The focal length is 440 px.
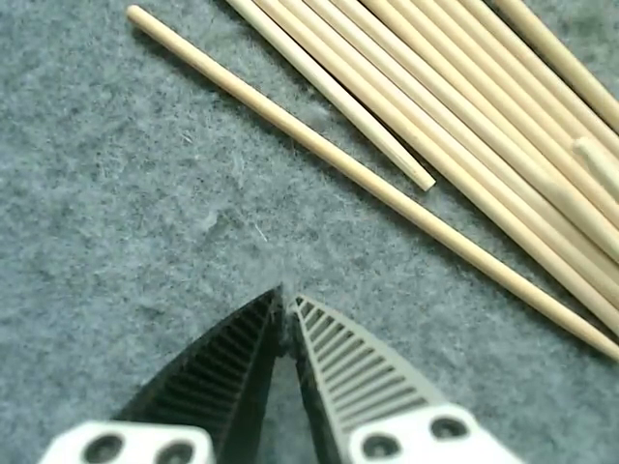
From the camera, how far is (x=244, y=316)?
11.4 cm

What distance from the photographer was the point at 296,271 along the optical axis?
13.5cm

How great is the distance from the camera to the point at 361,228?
0.447ft

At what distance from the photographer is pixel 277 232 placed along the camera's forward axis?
0.447 ft

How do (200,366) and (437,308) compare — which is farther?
(437,308)

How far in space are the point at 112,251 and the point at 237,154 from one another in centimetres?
4.9

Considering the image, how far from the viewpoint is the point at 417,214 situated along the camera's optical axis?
0.132m

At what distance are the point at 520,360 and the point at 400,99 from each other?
0.286 ft

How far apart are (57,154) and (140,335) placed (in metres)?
0.064

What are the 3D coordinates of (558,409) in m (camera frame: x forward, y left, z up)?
(0.129, -0.073, -0.052)

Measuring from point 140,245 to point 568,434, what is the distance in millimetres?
141

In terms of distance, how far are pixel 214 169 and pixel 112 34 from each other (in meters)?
0.058

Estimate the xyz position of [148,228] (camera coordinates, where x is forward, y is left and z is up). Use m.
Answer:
(0.137, 0.051, 0.001)

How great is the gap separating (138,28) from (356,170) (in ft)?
0.284

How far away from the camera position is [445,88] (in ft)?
0.451

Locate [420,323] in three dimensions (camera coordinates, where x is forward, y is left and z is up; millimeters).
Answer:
(133, -34, -28)

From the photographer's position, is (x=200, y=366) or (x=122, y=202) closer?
(x=200, y=366)

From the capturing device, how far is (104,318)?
135mm

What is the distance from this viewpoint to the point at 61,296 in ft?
0.445

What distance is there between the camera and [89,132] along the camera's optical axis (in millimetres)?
141

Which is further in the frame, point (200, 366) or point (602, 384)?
point (602, 384)
